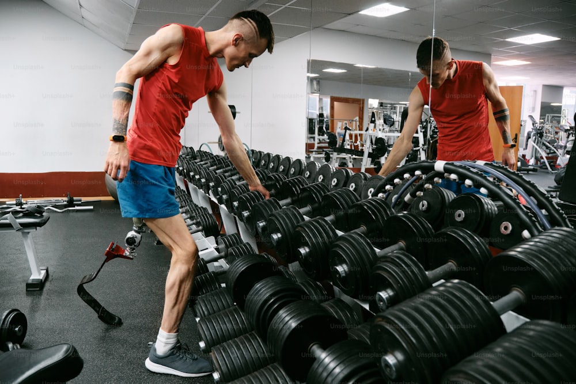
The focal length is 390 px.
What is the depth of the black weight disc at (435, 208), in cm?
181.2
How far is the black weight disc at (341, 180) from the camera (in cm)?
257.2
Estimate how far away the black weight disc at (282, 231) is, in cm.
191.2
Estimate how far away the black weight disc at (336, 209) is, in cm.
204.3
